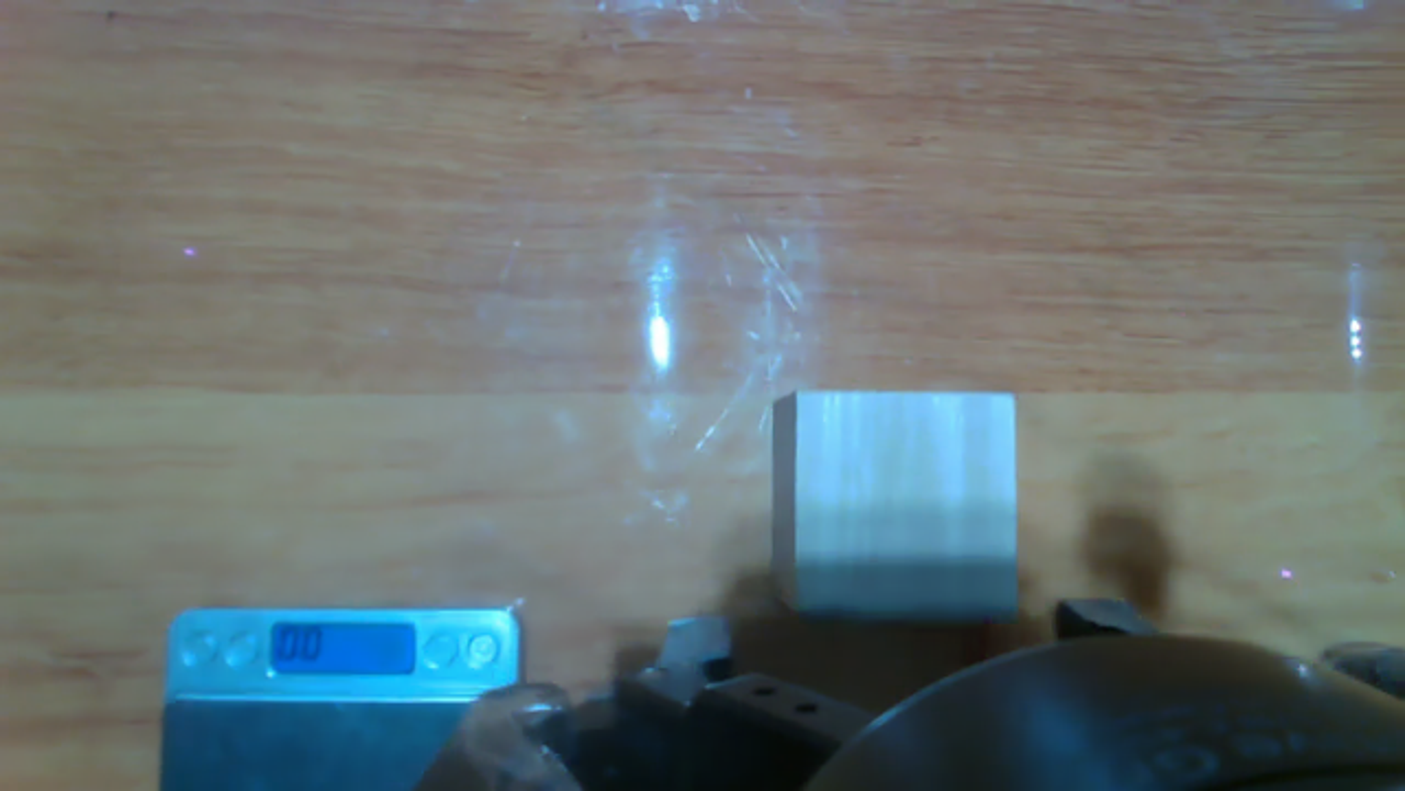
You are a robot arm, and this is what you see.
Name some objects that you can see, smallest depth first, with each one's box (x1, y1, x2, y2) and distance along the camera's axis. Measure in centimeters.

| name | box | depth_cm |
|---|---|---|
| silver metal block | [773, 391, 1019, 622] | 26.3 |
| digital pocket scale | [160, 609, 520, 791] | 30.0 |

